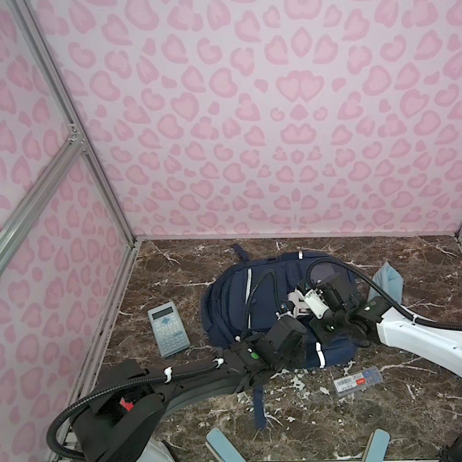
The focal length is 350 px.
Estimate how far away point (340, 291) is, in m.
0.682
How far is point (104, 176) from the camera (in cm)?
105.3
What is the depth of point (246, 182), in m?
1.103
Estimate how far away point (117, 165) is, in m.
1.047
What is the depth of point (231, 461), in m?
0.739
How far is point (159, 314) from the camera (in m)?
1.019
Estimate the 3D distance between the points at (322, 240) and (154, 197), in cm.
58.1
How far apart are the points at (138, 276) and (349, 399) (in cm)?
74.8
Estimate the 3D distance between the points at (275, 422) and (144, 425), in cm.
47.0
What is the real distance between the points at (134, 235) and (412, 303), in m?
0.978
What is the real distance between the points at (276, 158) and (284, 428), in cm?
74.1
